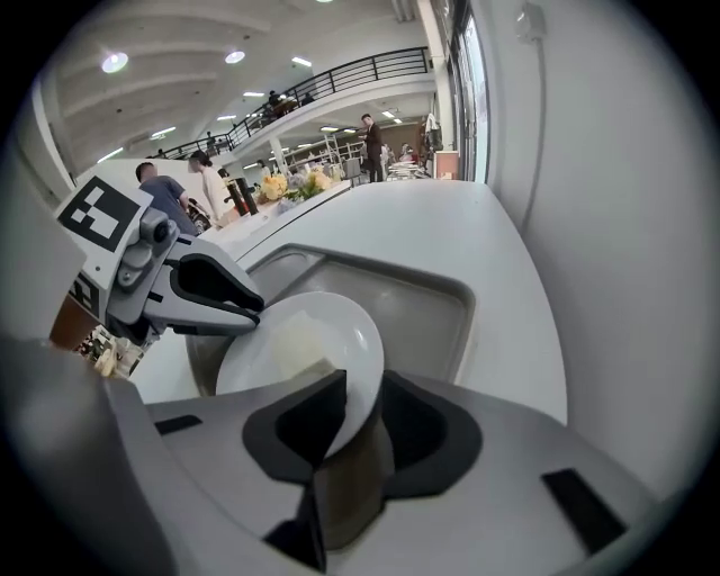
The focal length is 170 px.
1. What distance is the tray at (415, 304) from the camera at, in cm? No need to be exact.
17 cm
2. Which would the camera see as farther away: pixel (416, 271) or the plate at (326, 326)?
Pixel (416, 271)
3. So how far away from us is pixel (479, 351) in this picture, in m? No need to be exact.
0.13 m
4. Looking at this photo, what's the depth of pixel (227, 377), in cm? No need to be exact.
13 cm
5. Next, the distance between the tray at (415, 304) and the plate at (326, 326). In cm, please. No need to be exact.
9 cm
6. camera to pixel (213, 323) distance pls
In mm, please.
121 mm
